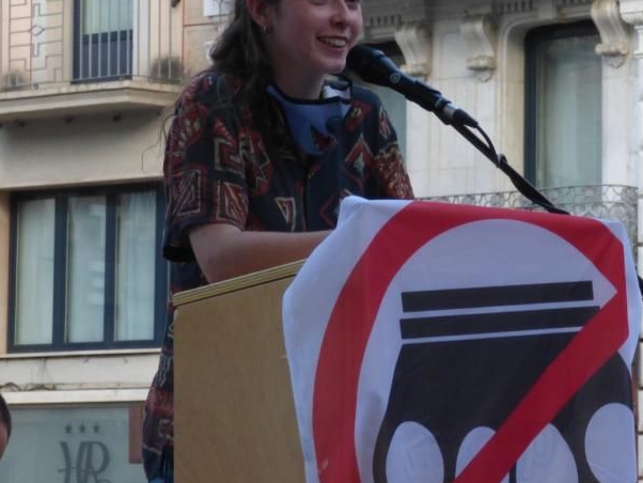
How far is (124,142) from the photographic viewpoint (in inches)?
961

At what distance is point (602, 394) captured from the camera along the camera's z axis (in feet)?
11.9

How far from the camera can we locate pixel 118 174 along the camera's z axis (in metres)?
24.4

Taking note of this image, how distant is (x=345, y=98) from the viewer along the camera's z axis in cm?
427

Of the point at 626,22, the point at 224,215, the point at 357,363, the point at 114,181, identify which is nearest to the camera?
the point at 357,363

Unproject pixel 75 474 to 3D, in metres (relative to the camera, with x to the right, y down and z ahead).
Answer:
(-2.47, 2.34, 24.69)

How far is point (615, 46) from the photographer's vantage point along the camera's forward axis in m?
20.9

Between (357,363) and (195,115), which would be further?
(195,115)

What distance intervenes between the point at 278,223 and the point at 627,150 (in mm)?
16991

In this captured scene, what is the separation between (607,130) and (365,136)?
16.9 metres

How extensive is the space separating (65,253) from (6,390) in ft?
5.00

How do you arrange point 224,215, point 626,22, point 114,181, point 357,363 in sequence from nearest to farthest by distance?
point 357,363 → point 224,215 → point 626,22 → point 114,181

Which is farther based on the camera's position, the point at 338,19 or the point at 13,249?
the point at 13,249

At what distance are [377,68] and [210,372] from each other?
80 cm

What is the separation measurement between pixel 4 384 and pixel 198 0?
442 cm

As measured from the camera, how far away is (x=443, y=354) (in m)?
3.46

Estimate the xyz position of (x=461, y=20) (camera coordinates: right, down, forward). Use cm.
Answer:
(127, -200, 2208)

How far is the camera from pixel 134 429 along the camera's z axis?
950 inches

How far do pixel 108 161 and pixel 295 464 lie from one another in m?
21.2

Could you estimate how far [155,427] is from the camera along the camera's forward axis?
4.13 m

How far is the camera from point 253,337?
361 cm

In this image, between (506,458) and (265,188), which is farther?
(265,188)

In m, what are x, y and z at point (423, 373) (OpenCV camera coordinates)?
(0.14, 0.19, 3.44)
